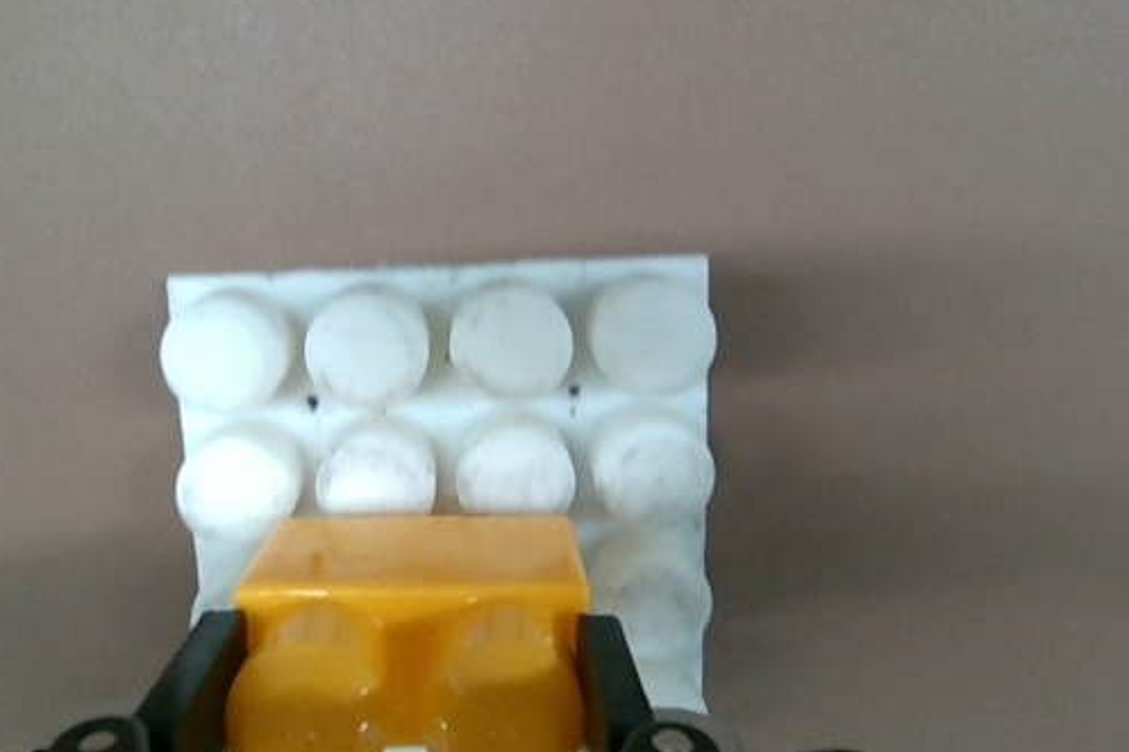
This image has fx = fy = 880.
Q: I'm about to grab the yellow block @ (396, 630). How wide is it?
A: 5.3 centimeters
